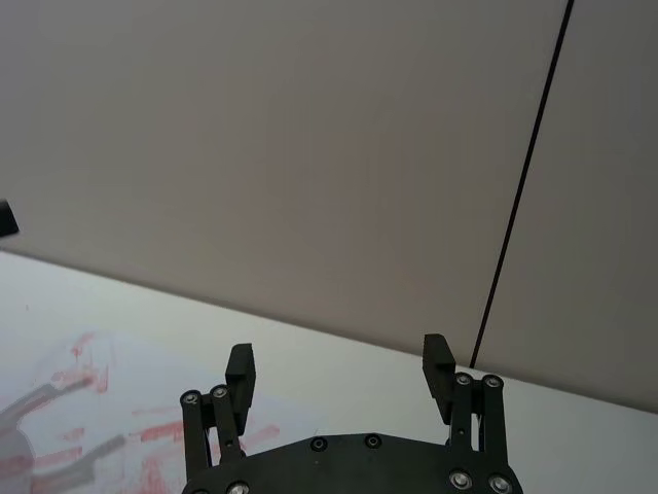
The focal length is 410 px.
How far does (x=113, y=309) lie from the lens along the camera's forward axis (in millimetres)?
458

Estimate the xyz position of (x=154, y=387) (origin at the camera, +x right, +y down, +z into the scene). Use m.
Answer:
(-0.161, 0.130, 0.374)

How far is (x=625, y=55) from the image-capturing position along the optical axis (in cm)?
27.1

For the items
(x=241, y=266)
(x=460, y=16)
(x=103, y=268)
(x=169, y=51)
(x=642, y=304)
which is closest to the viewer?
(x=460, y=16)

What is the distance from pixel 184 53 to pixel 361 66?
17.6 cm

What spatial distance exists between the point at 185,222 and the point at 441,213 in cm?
29.3

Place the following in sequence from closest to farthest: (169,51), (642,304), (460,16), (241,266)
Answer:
(460,16) < (642,304) < (169,51) < (241,266)

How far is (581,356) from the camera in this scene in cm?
37.6

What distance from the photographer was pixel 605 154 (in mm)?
300

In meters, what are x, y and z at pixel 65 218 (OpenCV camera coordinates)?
(-0.356, -0.039, 0.543)

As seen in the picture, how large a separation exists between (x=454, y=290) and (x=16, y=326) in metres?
0.461

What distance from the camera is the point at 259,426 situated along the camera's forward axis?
34.5cm

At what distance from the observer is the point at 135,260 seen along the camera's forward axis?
1.746 feet

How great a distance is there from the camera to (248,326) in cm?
44.9

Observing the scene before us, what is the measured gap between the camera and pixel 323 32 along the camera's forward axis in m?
0.333

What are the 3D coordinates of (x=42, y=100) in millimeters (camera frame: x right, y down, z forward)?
(-335, -173, 470)

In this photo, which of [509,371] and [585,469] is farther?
[509,371]

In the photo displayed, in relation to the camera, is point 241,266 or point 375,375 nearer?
point 375,375

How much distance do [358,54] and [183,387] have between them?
13.13 inches

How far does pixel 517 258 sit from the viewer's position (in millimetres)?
358

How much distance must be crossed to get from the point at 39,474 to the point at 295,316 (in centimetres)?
26.7

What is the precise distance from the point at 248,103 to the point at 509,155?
0.238 meters
